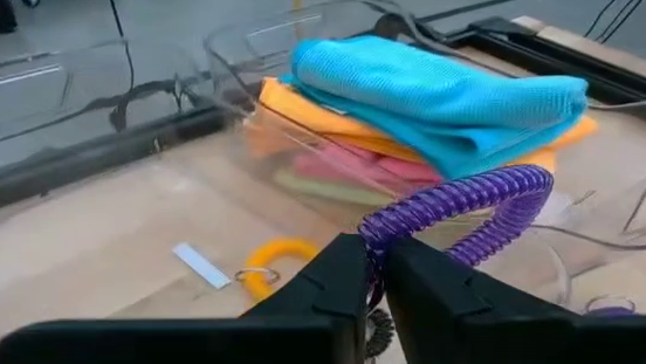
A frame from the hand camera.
**The point at (446, 144) vs the point at (423, 300): how much deeper into the scene is the first? Use inches.**
About 4.8 in further away.

**What depth does the camera see the point at (391, 287) at? Use inches.**
It's 3.7 in away.

**the depth at the point at (376, 64)? Use inches.**
I'd estimate 7.8 in.

**What's the camera depth reading for the point at (476, 200)? Use inches.**
Depth: 4.1 in.

**what is distance of the point at (460, 284) to the camera
Use inches.**
2.7 in from the camera.

